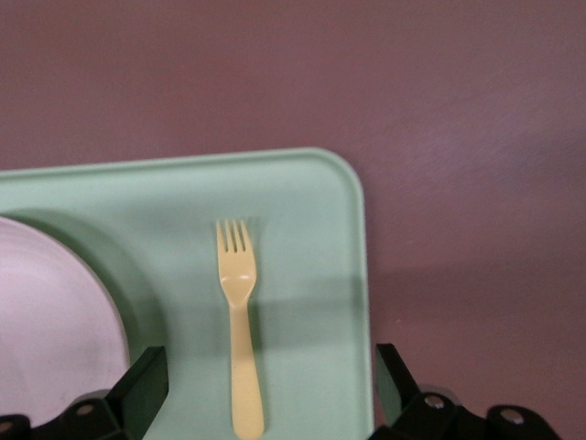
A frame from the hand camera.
[request] Forward gap along the tool axis between gripper tips and the fork? Reply in plain English.
[reply] 7.7 cm more.
[request] how far away is the handle from the camera in this shot
Reply in plain English.
[reply] Close to 24.7 cm.
[request] How far do I need to slide sideways to line up with the plate @ (64, 352)? Reply in plain English.
[reply] Maybe 15.2 cm left.
[request] How far off is the tray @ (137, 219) from the fingertips in each gripper direction? Reply in plain English.
[reply] Go 9.5 cm left, 5.2 cm up and 8.4 cm forward.
